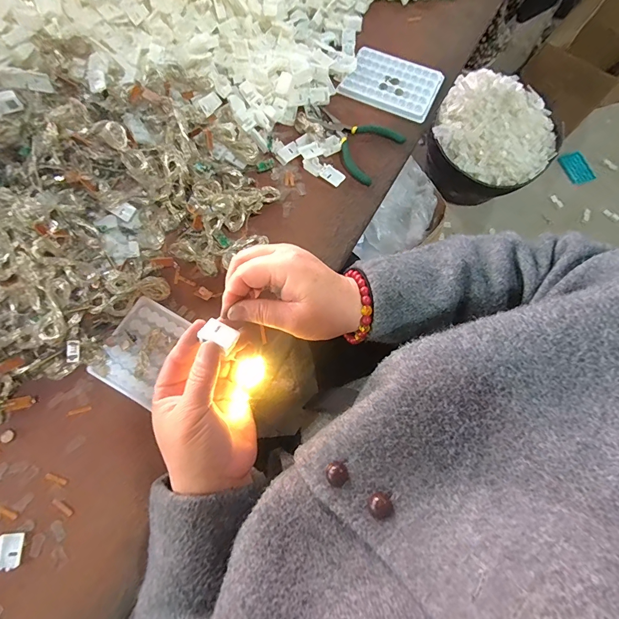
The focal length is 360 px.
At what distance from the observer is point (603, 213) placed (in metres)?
1.36

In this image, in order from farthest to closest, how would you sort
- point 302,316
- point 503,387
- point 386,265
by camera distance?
point 386,265 > point 302,316 > point 503,387

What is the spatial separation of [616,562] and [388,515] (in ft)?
0.37

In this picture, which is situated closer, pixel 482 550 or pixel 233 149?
pixel 482 550

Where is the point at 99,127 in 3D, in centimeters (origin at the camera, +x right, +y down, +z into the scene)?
(-23.1, -20.0, 39.3)

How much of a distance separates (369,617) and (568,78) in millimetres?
1618

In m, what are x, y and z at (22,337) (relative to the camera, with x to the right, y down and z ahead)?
(-0.278, 0.027, 0.346)

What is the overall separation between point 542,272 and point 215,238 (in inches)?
12.81

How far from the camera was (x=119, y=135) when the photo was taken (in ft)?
1.27

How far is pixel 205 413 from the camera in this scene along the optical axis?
9.96 inches

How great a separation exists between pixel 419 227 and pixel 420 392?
79.6 centimetres

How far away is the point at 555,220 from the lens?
4.404 ft

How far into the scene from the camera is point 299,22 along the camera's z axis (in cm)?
52.3

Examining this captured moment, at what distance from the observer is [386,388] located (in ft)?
0.76

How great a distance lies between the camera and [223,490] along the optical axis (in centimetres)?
25.7

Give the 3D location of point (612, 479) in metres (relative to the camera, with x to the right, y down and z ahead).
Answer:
(0.144, 0.081, 0.170)

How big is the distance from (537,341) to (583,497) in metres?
0.08

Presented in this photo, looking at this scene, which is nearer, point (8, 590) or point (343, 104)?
point (8, 590)

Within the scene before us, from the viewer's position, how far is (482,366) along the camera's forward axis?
0.700ft

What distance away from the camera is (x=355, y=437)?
0.23 metres

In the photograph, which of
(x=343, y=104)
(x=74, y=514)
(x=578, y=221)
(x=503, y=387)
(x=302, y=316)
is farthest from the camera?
(x=578, y=221)

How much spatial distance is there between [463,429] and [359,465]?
0.07 metres
